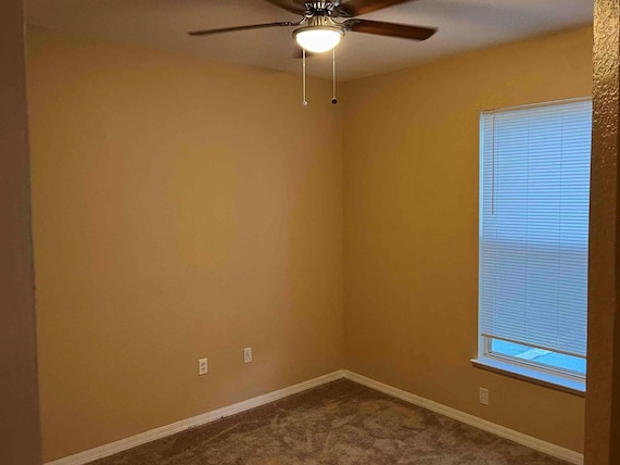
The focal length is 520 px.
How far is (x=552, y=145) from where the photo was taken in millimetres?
3077

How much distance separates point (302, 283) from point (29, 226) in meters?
3.71

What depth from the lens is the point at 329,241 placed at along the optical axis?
14.3 feet

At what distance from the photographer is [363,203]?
424 centimetres

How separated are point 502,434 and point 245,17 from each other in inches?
116

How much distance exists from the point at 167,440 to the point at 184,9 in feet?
8.45

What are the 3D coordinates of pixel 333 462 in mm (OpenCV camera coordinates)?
(141, 1348, 3098)

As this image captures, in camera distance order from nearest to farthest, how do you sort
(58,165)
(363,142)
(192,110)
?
1. (58,165)
2. (192,110)
3. (363,142)

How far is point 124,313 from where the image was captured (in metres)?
3.25

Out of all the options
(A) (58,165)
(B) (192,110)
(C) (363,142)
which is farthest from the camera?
(C) (363,142)

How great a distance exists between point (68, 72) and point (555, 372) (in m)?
3.37

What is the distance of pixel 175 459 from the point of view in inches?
124

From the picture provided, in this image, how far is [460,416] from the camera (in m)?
3.62

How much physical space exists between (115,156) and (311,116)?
1608mm

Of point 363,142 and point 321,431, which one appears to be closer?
point 321,431

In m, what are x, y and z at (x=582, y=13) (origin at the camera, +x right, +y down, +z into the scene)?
(1.37, -1.10, 2.60)

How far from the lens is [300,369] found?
4211 millimetres

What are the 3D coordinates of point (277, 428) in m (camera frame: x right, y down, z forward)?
(-0.22, 1.32, 3.54)

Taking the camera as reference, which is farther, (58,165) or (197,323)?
(197,323)

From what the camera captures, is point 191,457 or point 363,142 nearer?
point 191,457

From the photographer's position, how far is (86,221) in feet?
10.1

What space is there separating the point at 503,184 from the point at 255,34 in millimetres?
1794

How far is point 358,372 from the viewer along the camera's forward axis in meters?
4.40
